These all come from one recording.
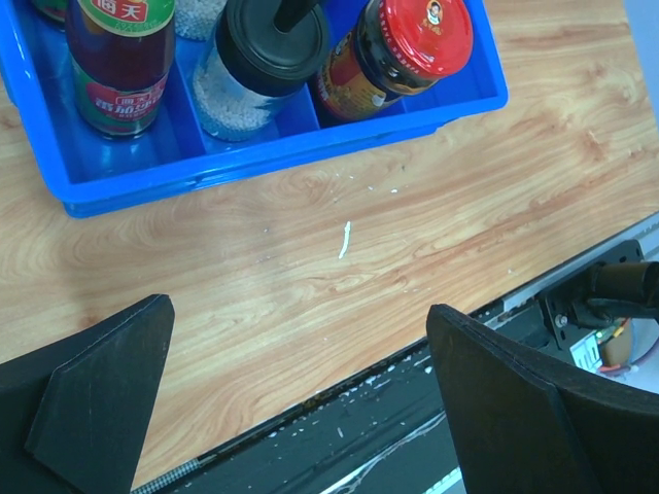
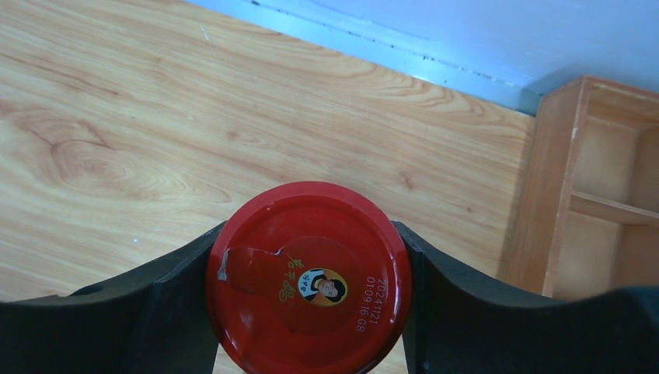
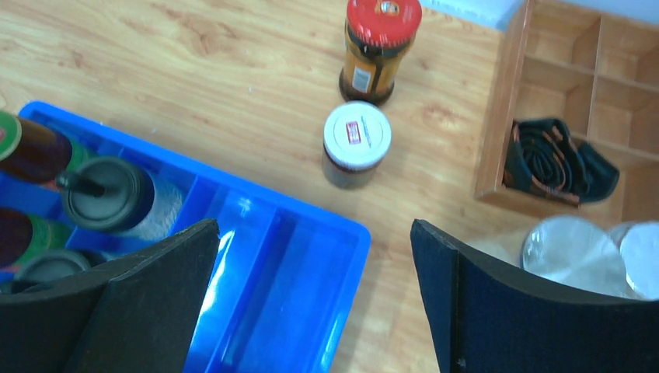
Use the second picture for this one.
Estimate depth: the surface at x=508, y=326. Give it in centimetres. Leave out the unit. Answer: 4.9
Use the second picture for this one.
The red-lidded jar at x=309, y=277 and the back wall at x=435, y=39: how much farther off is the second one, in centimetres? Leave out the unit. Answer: 16.9
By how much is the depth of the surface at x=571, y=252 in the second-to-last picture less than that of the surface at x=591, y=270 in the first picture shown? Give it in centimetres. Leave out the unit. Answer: 25.6
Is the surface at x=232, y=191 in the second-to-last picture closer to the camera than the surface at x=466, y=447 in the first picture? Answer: No
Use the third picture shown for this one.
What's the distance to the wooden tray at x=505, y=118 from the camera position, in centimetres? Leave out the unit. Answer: 36.6
